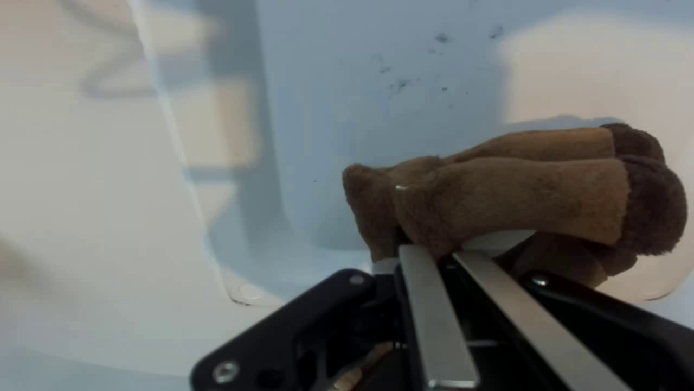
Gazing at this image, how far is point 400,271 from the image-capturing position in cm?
12.4

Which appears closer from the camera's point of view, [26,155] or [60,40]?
[60,40]

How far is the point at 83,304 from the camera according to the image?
48.6 cm

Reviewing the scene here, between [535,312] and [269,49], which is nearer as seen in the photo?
[535,312]

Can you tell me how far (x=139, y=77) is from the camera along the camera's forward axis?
311mm

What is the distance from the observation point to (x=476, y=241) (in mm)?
140

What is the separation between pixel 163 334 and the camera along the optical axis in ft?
1.71

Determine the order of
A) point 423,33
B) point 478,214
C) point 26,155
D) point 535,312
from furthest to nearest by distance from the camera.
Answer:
point 26,155 → point 423,33 → point 478,214 → point 535,312

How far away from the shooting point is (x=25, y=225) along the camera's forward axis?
1.328 feet

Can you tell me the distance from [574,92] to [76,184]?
0.41 meters

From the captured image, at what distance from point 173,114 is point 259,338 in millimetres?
110

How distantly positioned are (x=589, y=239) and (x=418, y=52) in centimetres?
8.9

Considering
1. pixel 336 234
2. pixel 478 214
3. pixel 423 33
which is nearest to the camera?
pixel 478 214

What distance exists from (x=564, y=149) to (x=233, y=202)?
14.1cm

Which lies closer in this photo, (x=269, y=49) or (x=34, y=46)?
(x=269, y=49)

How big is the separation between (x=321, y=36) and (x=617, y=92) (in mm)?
126

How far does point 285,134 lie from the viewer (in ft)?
0.58

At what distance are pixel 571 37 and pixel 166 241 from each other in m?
0.40

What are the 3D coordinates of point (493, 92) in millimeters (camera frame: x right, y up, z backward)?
(60, 44, -165)

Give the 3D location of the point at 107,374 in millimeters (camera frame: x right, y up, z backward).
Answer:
(-357, -261, -588)

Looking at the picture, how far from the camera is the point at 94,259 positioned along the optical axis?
17.12 inches

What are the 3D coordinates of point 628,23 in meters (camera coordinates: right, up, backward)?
(0.106, 0.066, -0.151)

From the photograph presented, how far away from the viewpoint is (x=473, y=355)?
0.265ft
